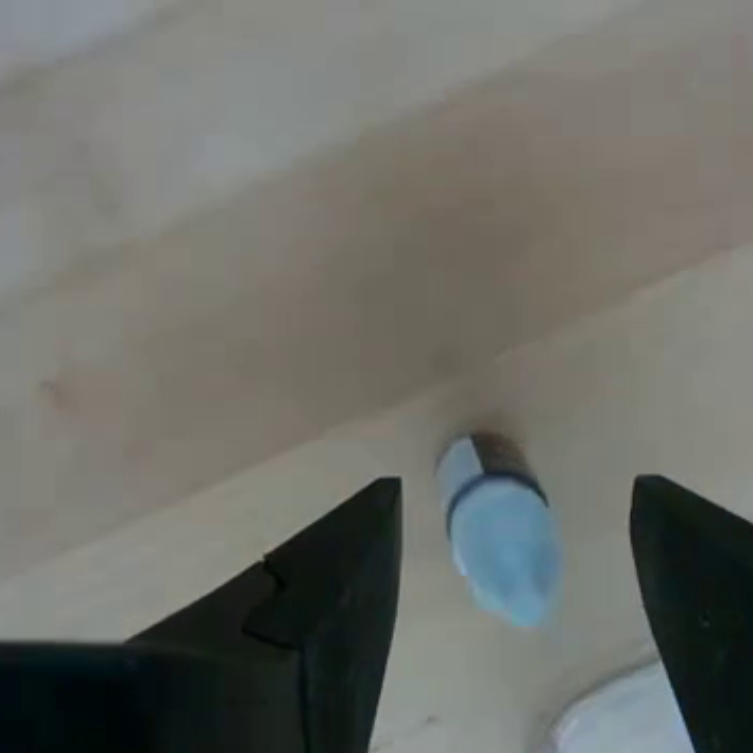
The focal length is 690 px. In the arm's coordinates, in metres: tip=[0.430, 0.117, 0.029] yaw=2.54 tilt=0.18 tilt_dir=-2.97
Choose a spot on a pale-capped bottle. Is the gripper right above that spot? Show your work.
Pale-capped bottle: at (496, 531)
Spot straight below the gripper: (456, 435)
Gap right in the picture ≈ 0.004 m
Gap up in the picture ≈ -0.013 m
Picture right, in the arm's axes = (cos(yaw), sin(yaw)) = (cos(2.54), sin(2.54)) = (-0.824, 0.566)
Picture up, in the arm's axes = (-sin(yaw), cos(yaw)) = (-0.566, -0.824)
Move = gap right * picture right + gap up * picture up = 0.004 * (-0.824, 0.566) + (-0.013) * (-0.566, -0.824) = (0.004, 0.013) m
Target = tip + move = (0.430, 0.117) + (0.004, 0.013) = (0.434, 0.130) m
Distance to move = sqrt(0.004^2 + 0.013^2) = 0.014 m
Lined up (within 0.02 m)? 0.014 < 0.02, so yes
